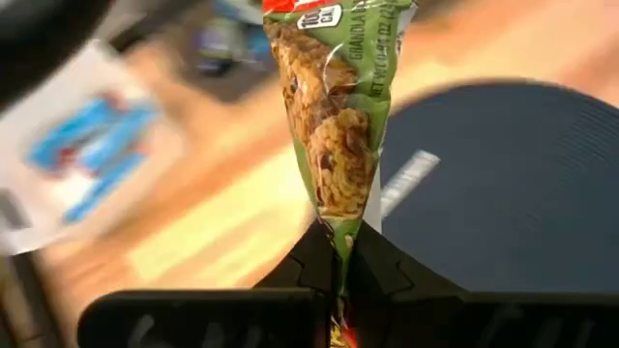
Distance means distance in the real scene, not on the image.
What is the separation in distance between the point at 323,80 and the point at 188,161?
32.3 cm

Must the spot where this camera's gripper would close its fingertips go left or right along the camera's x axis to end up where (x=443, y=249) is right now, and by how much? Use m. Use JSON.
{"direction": "right", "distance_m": 0.119}

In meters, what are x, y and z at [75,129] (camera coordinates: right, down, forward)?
(-0.280, -0.057, 0.368)

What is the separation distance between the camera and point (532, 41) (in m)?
0.320

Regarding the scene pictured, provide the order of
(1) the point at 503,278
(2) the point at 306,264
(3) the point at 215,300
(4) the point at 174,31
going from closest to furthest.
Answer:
(3) the point at 215,300, (2) the point at 306,264, (1) the point at 503,278, (4) the point at 174,31

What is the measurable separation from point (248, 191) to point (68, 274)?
0.797 feet

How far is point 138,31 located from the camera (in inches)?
15.58

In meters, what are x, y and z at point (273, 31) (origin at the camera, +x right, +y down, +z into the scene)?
(-0.010, -0.039, 0.084)

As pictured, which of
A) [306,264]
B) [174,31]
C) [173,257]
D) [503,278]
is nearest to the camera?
[306,264]

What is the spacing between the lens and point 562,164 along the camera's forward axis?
0.298 metres

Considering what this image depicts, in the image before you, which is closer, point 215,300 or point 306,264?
point 215,300

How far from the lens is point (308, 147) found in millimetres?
81

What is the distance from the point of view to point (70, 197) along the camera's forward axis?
37.5 cm

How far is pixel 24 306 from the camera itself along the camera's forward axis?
35.6 cm

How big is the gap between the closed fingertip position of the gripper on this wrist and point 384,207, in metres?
0.220

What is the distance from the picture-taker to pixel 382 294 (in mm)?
61

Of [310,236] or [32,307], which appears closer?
[310,236]

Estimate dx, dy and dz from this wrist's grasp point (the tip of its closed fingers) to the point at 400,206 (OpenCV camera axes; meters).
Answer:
(0.080, 0.010, 0.208)

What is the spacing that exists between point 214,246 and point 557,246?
0.342 meters

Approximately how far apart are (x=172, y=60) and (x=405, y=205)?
0.326 metres

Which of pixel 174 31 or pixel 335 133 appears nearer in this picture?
pixel 335 133

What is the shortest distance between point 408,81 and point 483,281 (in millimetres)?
214

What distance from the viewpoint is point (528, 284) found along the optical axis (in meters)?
0.288

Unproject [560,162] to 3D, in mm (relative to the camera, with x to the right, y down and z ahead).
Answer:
(240, -14, 299)

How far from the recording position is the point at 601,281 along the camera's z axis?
27.9cm

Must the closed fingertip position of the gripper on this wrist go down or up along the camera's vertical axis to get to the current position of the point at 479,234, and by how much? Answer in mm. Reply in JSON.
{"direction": "down", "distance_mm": 36}

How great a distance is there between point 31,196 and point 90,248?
0.286 feet
